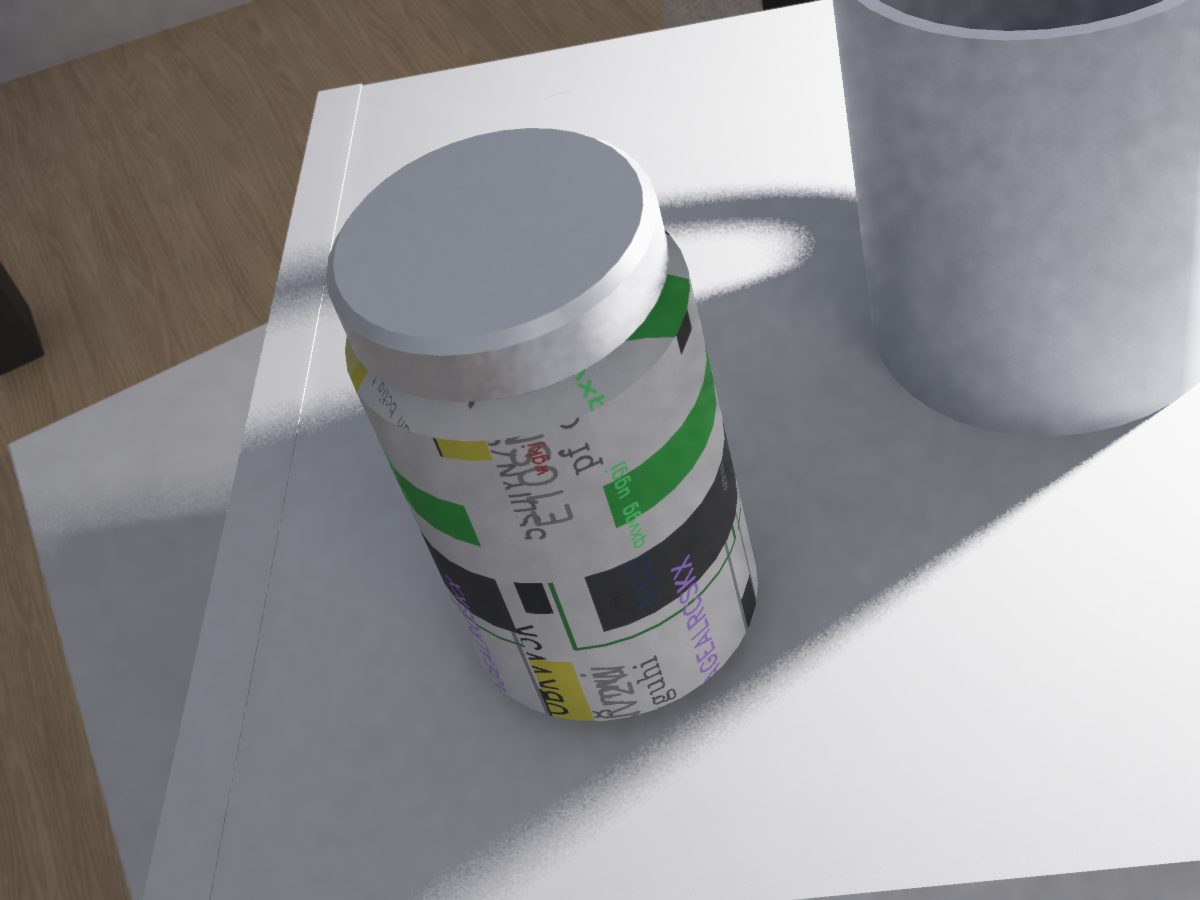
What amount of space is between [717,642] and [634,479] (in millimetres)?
59

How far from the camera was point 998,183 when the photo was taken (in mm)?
317

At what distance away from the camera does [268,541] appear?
0.40m

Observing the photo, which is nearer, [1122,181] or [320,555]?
[1122,181]

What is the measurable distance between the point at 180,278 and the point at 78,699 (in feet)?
5.23

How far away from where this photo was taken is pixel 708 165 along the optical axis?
0.46 metres

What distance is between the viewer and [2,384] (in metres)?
2.41

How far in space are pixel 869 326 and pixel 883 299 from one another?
0.03 meters

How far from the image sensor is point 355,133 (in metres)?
0.51

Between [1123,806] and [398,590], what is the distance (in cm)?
16.9

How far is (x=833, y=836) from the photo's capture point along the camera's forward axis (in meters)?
0.31

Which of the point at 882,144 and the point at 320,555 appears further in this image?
the point at 320,555

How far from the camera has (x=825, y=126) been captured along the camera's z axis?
0.46 m

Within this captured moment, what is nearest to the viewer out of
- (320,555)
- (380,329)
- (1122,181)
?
(380,329)

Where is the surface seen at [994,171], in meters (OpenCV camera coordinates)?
(0.078, -0.055, 0.316)

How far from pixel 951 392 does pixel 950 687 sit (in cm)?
7.6

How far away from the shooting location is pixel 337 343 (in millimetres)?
444

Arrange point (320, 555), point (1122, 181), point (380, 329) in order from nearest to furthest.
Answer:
point (380, 329)
point (1122, 181)
point (320, 555)

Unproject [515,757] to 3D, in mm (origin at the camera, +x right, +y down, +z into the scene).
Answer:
(-18, 66, 339)

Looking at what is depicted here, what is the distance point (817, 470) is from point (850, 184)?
106mm

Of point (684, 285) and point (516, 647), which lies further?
point (516, 647)

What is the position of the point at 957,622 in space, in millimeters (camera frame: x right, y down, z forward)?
(76, 37, 338)

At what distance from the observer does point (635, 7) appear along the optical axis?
9.013ft
